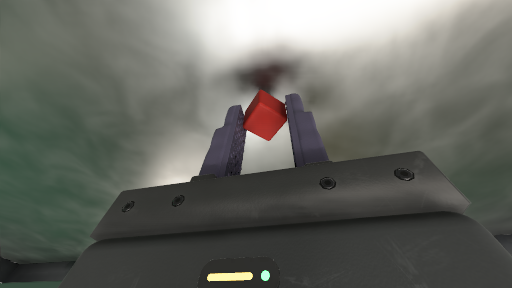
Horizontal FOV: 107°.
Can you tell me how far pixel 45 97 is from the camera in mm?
182

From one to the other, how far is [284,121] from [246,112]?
1.24 inches

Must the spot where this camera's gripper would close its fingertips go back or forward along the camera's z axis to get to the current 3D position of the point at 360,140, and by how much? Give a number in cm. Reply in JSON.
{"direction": "forward", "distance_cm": 4.6}

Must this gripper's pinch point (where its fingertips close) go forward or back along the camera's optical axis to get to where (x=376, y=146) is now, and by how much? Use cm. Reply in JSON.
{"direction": "forward", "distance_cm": 5.0}

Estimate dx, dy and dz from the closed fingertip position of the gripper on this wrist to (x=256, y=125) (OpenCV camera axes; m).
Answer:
(-0.007, 0.013, -0.015)

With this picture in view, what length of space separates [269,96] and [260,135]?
29 millimetres

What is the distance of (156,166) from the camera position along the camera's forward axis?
234 mm

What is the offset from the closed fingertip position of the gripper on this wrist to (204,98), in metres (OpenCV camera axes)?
(-0.054, -0.016, 0.025)

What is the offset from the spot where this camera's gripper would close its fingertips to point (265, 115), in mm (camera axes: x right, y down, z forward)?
(-1, 6, -20)

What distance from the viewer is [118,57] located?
0.156m

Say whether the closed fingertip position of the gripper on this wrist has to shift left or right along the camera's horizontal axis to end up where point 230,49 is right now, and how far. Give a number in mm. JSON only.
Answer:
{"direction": "left", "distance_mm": 27}

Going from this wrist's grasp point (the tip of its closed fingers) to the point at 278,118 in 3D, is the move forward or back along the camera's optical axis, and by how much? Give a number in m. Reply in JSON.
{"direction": "back", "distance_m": 0.019}

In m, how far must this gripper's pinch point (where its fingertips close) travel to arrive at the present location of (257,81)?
0.031

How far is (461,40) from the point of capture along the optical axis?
0.453ft

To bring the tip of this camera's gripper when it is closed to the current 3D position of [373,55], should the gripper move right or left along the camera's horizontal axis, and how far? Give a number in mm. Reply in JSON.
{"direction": "right", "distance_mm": 82}

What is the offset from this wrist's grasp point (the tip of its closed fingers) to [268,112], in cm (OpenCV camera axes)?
(0.1, 0.5, -2.2)

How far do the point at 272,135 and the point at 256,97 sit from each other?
1.17 inches

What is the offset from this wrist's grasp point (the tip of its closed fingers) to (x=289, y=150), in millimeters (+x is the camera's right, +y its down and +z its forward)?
(29, 33, 58)

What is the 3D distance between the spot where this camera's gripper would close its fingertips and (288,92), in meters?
0.034

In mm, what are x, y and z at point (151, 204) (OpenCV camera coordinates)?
(-38, 22, 69)
